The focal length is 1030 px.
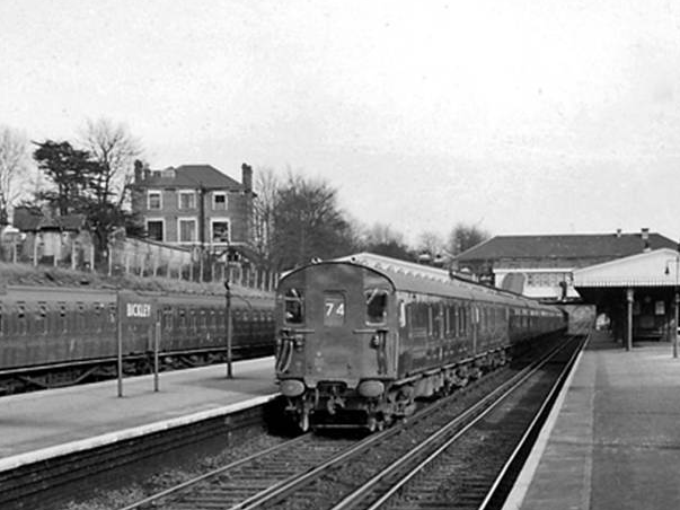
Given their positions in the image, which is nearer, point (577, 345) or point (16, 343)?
point (16, 343)

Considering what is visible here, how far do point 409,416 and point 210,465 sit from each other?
5792 mm

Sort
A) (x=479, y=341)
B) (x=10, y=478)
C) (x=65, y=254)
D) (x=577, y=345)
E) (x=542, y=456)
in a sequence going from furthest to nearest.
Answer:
1. (x=577, y=345)
2. (x=65, y=254)
3. (x=479, y=341)
4. (x=542, y=456)
5. (x=10, y=478)

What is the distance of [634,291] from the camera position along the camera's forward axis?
5276cm

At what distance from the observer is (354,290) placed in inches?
692

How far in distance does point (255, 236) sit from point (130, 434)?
6510cm

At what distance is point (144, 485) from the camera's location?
1355 centimetres

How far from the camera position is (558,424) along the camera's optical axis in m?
17.0

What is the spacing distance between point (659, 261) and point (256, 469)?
37.1 metres

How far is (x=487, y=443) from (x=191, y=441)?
528cm

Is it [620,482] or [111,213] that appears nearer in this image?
[620,482]

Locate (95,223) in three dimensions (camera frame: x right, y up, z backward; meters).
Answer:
(-14.30, 1.81, -60.63)

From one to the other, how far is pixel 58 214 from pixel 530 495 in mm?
57672

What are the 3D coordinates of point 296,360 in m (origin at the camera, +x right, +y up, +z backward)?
(-0.75, -1.79, -17.57)

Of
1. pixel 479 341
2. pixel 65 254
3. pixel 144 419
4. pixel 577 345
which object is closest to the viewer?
pixel 144 419

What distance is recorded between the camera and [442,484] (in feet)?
44.8

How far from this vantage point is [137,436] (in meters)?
13.5

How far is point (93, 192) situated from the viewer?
63.2 meters

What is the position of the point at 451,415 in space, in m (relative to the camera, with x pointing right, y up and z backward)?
(2.37, -3.40, -21.77)

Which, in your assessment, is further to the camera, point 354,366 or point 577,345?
point 577,345

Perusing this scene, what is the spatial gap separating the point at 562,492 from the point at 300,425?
25.9 feet

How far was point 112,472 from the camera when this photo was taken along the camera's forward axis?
13.0 meters

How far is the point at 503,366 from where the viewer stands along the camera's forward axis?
38056 millimetres
